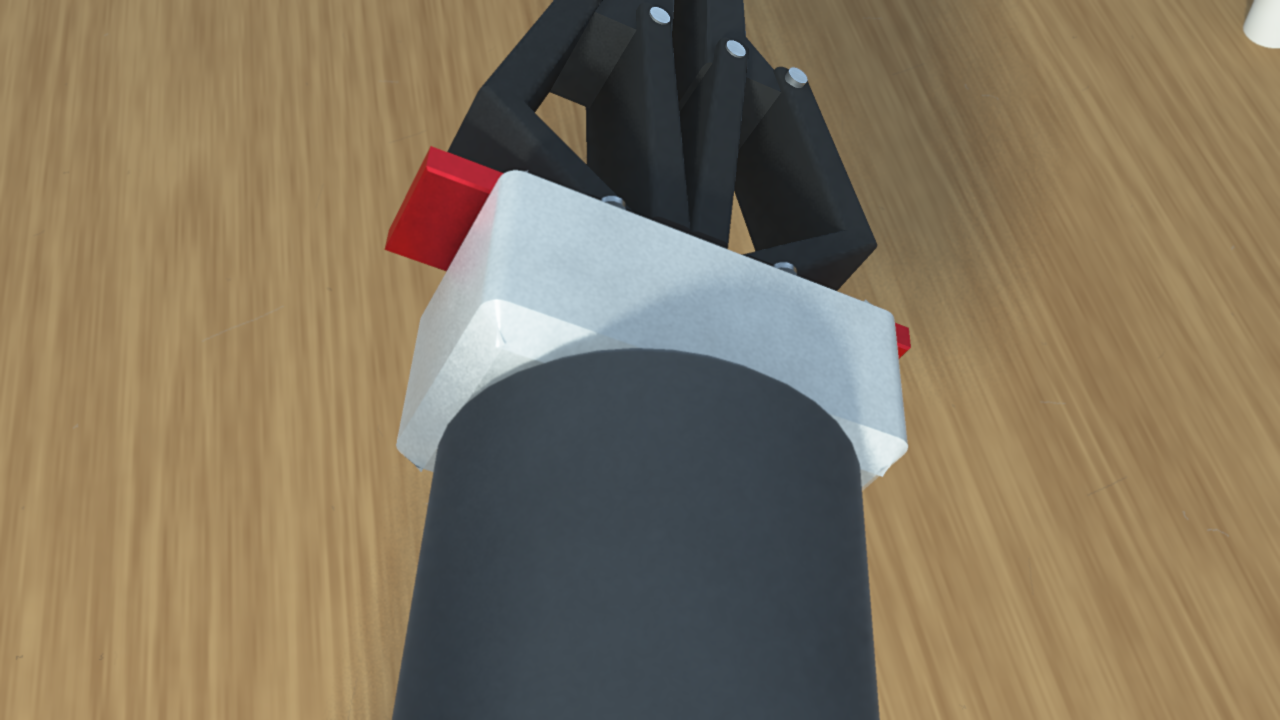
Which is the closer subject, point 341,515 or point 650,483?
point 650,483

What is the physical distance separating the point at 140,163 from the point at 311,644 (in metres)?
0.299

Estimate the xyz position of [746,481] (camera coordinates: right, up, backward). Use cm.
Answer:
(1.5, -1.7, -18.4)

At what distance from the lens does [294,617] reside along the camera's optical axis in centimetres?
53.8

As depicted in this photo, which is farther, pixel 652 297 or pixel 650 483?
pixel 652 297

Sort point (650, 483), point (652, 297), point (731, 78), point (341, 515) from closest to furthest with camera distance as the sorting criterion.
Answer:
1. point (650, 483)
2. point (652, 297)
3. point (731, 78)
4. point (341, 515)

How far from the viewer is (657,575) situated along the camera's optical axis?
17.2cm

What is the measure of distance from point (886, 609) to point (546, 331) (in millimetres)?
369

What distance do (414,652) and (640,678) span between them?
38 mm

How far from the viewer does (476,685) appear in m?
0.168

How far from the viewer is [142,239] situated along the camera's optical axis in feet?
2.176

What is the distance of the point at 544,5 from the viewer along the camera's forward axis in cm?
77.3

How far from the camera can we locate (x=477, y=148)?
24.8cm

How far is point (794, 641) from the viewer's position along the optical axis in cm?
17.3

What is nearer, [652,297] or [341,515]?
[652,297]

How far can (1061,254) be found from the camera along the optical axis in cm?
65.3

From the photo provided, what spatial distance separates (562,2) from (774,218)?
0.063m

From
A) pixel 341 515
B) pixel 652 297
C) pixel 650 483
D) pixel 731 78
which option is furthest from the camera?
pixel 341 515

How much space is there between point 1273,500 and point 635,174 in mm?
423

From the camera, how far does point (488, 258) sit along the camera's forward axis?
0.207 meters

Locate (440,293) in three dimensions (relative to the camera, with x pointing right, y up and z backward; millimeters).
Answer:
(-35, 12, -236)

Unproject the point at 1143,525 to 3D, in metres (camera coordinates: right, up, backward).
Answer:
(0.209, -0.069, -0.561)

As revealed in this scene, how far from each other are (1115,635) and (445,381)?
0.399 meters
